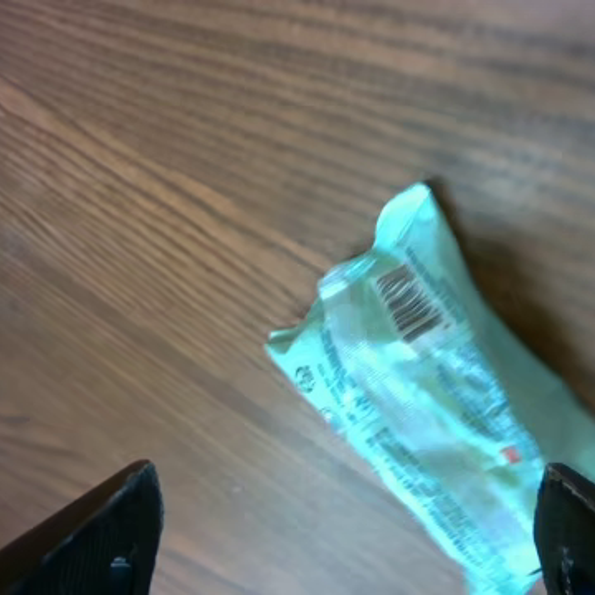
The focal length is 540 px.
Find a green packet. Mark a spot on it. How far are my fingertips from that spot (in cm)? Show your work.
Where the fingertips would meet: at (344, 492), depth ≈ 9.5 cm
Green packet: at (447, 405), depth ≈ 15.7 cm
Forward = object depth − fingertip depth = 15.7 − 9.5 = 6.2 cm
Right of the fingertips ≈ 3.0 cm
Down from the fingertips ≈ -0.2 cm
Total distance = √(forward² + right² + down²) = √(6.2² + 3.0² + (-0.2)²) = 6.9 cm
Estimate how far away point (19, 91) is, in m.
0.239
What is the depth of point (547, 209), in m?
0.168
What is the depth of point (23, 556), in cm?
6.1
